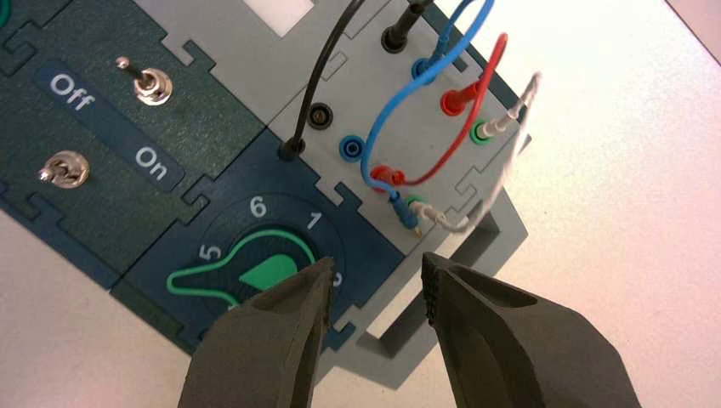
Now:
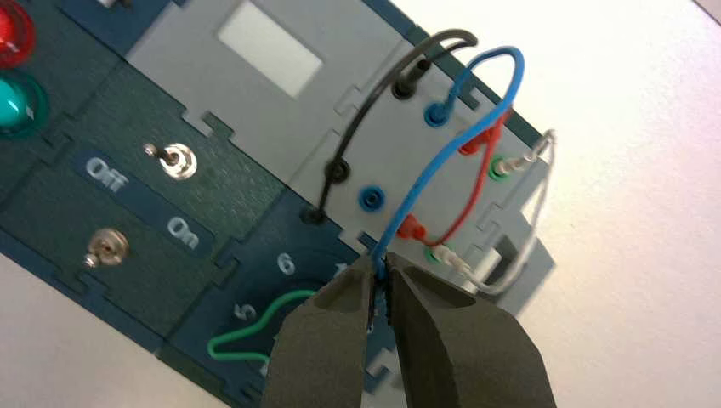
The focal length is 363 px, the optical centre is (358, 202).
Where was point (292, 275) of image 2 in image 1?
[263, 219]
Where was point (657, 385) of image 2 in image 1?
hidden
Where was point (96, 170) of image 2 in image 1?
[61, 87]
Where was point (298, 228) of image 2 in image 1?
[274, 171]
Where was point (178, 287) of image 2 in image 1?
[141, 221]
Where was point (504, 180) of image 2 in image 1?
[486, 143]
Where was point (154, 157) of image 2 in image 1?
[126, 80]
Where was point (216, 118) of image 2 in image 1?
[198, 48]
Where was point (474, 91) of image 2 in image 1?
[466, 55]
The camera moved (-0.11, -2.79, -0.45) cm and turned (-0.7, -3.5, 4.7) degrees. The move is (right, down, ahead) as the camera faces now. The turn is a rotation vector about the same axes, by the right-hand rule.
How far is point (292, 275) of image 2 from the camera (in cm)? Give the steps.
In image 1: (263, 219)
Lens distortion: small
Without the rotation = (263, 219) rotated by (0.7, 3.5, -4.7) degrees = (288, 221)
Parallax in y = 221 − 275 = -54 px
Pixels from centre = 221 − 202 = 19 px
Depth = (focal length × move down − pixels from centre × move ahead) ÷ parallax = (363 × (-2.79) − 19 × (-0.45)) ÷ (-54) = (-1012.77 − (-8.55)) ÷ (-54) = -1004.22 ÷ (-54) = 18.6 cm
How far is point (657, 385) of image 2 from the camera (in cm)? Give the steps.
In image 1: hidden, so can't triangulate
Depth ≈ 31.5 cm
